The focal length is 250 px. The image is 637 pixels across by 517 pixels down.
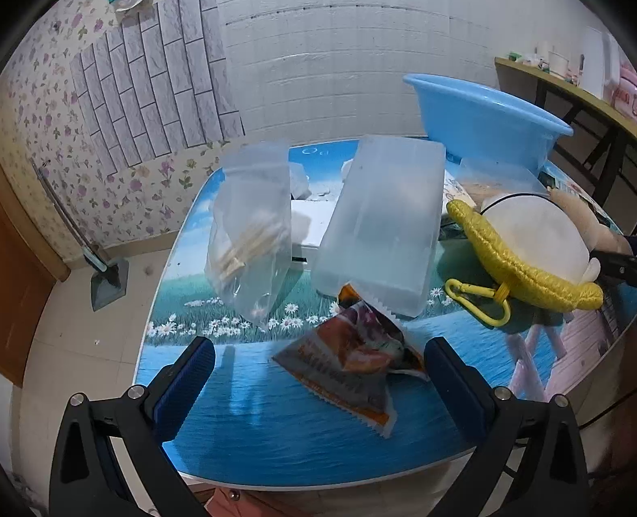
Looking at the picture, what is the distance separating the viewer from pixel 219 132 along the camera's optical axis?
17.77 inches

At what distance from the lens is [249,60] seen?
33.5 centimetres

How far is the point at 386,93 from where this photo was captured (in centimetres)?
36.8

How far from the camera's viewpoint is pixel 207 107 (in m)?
0.406

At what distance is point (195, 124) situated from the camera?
429mm

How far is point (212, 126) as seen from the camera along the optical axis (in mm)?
438

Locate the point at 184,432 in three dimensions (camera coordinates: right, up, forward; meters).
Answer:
(-0.042, -0.054, 0.055)

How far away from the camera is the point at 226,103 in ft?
1.322

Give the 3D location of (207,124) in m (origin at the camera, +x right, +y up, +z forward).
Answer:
(-0.233, 0.285, 0.434)

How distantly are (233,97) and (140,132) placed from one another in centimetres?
25.1

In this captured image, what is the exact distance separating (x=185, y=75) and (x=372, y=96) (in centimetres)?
37.2

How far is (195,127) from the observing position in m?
0.434

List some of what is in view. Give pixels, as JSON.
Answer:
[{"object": "orange snack packet", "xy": [350, 360]}, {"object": "table", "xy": [256, 421]}]
